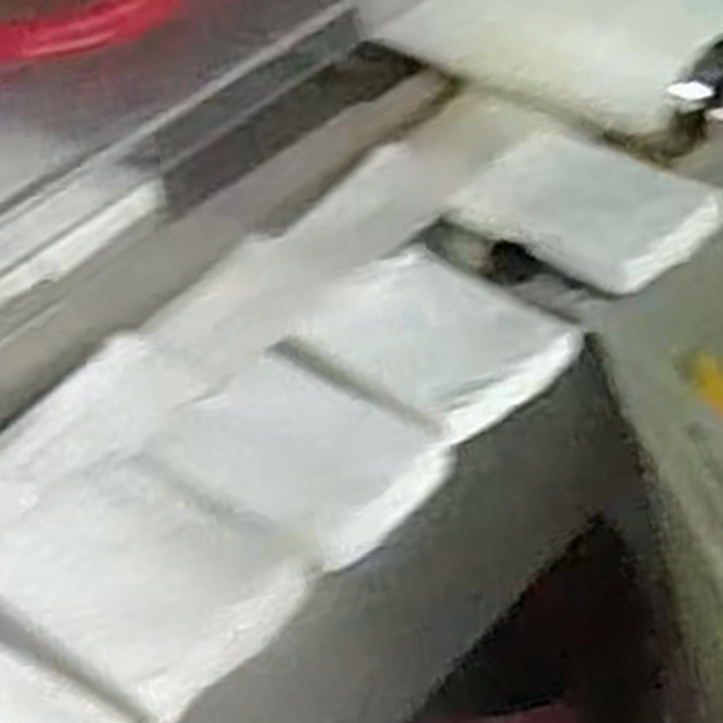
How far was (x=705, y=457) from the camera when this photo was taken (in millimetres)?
672

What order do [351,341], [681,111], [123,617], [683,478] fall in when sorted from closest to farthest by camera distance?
[123,617]
[351,341]
[683,478]
[681,111]

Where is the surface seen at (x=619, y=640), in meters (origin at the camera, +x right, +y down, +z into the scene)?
(0.212, 0.229, 1.184)

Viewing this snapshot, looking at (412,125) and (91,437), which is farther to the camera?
(412,125)

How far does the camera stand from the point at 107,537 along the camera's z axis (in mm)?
515

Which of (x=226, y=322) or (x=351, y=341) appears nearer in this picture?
(x=351, y=341)

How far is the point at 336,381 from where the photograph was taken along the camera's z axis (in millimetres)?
575

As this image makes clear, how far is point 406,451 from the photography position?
1.800 feet

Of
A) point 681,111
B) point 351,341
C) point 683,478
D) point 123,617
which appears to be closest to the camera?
point 123,617

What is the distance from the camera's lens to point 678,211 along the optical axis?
0.630 meters

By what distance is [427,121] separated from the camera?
806 mm

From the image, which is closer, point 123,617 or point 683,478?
point 123,617

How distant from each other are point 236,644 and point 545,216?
264 mm

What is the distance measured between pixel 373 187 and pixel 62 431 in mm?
228

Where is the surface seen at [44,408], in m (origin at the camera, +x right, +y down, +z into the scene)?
(-0.144, 0.021, 0.644)

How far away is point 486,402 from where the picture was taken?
57.2cm

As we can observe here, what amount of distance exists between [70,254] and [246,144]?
19.4 centimetres

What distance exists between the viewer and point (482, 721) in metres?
1.233

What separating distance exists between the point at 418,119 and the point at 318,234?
0.104 metres

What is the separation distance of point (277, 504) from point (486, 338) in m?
0.130

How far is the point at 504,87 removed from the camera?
825 millimetres

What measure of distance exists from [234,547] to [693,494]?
26.1cm

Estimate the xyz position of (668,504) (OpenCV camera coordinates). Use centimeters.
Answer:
(14.4, 6.8, 68.5)
